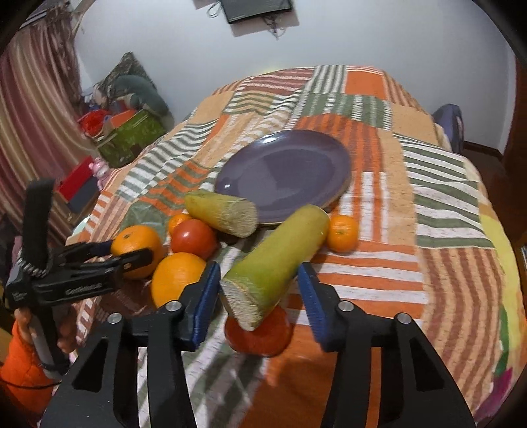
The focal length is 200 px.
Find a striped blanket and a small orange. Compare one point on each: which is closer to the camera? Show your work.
Striped blanket: at (425, 259), depth ≈ 14.5 cm
Small orange: at (343, 235), depth ≈ 16.9 cm
Comparison: 14.5 < 16.9
Answer: striped blanket
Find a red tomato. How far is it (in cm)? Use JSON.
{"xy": [193, 236], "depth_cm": 19.6}
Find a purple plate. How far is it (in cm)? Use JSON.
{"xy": [284, 171], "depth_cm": 27.9}
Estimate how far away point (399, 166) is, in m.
0.23
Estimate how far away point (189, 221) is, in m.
0.21
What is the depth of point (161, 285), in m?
0.15
